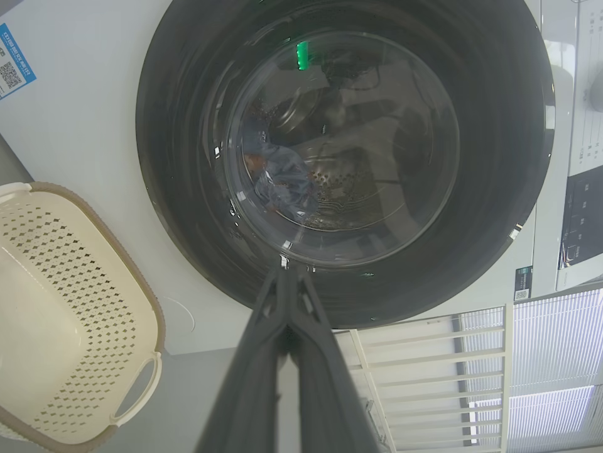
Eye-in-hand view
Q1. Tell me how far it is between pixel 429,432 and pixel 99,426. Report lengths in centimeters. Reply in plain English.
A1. Pixel 429,432 and pixel 99,426 sit about 257.7 cm from each other.

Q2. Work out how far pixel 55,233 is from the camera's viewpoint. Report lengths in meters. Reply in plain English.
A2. From the viewpoint of this photo, pixel 55,233 is 0.415 m away.

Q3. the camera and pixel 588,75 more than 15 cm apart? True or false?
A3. True.

